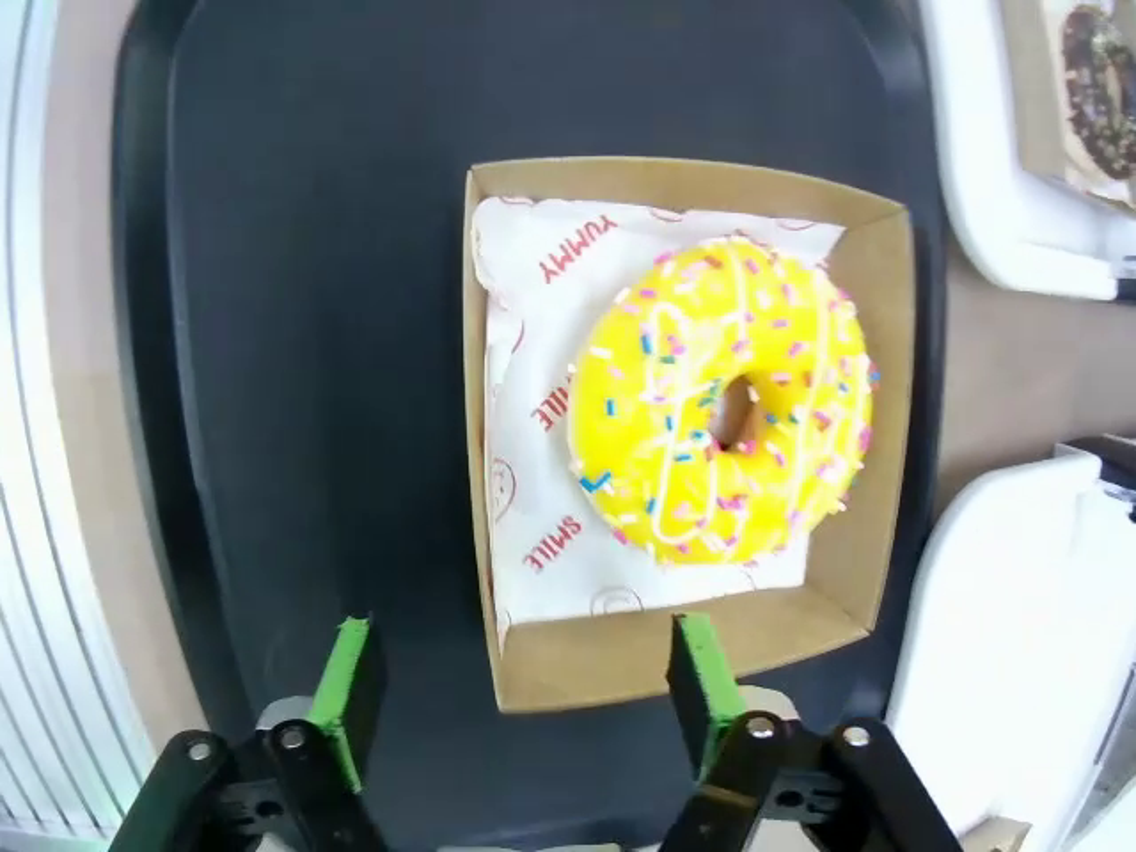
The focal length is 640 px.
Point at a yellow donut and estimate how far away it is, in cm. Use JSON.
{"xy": [728, 309], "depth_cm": 15.6}
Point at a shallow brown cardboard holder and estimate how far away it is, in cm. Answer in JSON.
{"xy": [609, 657], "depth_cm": 19.2}
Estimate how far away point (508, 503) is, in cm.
19.3
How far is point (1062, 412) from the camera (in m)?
0.260
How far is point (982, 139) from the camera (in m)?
0.205
